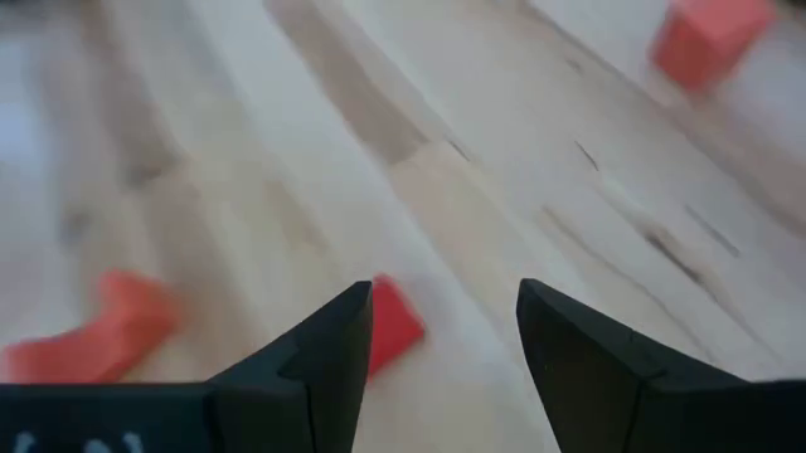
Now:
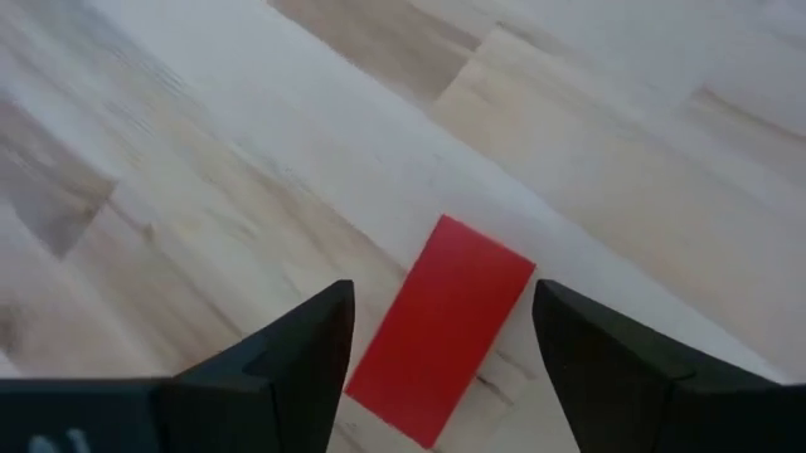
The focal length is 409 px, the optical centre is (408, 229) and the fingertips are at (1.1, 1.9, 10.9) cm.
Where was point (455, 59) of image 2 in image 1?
[412, 147]
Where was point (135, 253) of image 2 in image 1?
[180, 206]
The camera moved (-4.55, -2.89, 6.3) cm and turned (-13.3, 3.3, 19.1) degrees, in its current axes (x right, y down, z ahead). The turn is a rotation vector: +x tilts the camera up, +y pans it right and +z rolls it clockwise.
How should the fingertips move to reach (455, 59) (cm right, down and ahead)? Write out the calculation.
Match in image 1: (412, 147)
Lens distortion: small
Without the rotation = (412, 147) rotated by (13.3, -3.3, -19.1) degrees = (342, 51)
Disparity in x = 342 - 455 = -113 px
Pixels from centre = 342 - 408 = -66 px
Depth = (focal length * move right - pixels from centre * move ahead) / disparity = (409 * (-4.55) - (-66) * 6.3) / (-113) = (-1860.95 - (-415.8)) / (-113) = -1445.15 / (-113) = 12.8 cm
Right of the camera = (x - centre x) * depth / focal length = (455 - 408) * 12.8 / 409 = 1.5 cm
Down from the camera = (y - centre y) * depth / focal length = (59 - 229) * 12.8 / 409 = -5.3 cm
Offset = (right, down, depth) - fingertips = (1.5, -5.3, 12.8) - (1.1, 1.9, 10.9) = (0.4, -7.2, 1.9) cm
Between the fingers? no
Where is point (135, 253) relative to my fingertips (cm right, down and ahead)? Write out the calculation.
Match in image 1: (180, 206)
Lens distortion: small
Without the rotation = (180, 206) rotated by (13.3, -3.3, -19.1) degrees = (133, 193)
Disparity in y = 193 - 253 = -60 px
Pixels from centre = 193 - 229 = -36 px
Depth = (focal length * move down - pixels from centre * move ahead) / disparity = (409 * (-2.89) - (-36) * 6.3) / (-60) = (-1182.01 - (-226.8)) / (-60) = -955.21 / (-60) = 15.9 cm
Right of the camera ≈ -10.8 cm
Down from the camera ≈ 0.9 cm
Offset = (right, down, depth) - fingertips = (-10.8, 0.9, 15.9) - (1.1, 1.9, 10.9) = (-11.9, -1.0, 5.0) cm
Between the fingers? no
